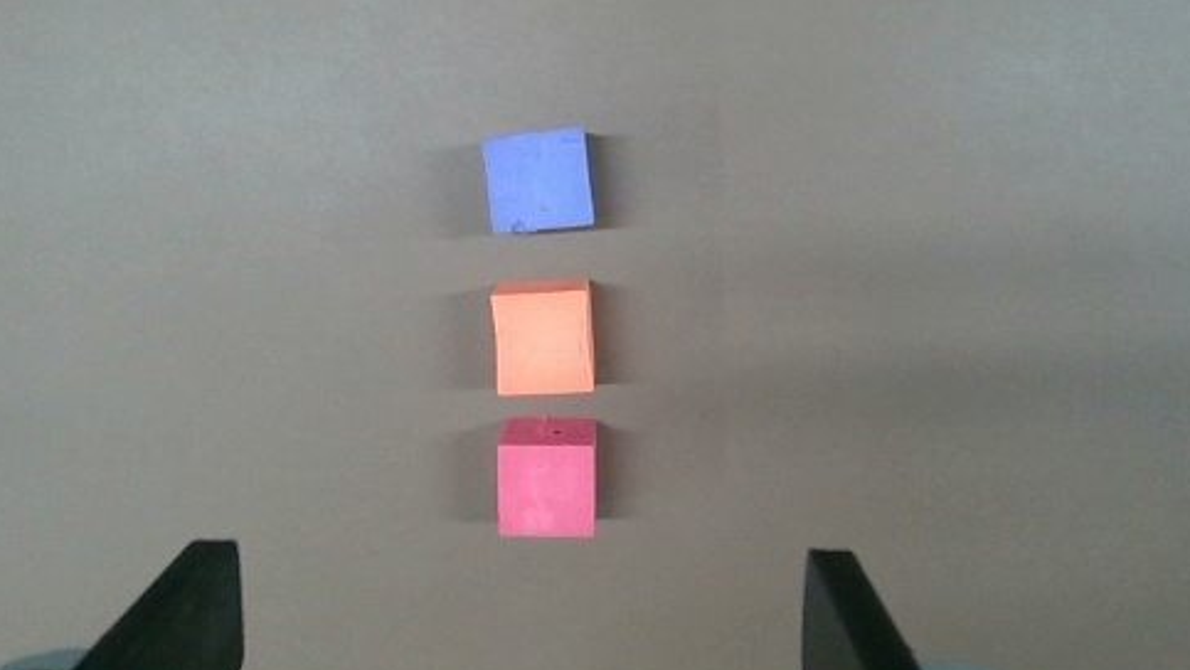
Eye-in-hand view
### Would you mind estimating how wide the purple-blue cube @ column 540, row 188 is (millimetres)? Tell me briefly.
59 mm, roughly.

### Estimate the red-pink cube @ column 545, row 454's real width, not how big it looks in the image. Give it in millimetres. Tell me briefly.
About 60 mm.

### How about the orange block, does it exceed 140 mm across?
No.

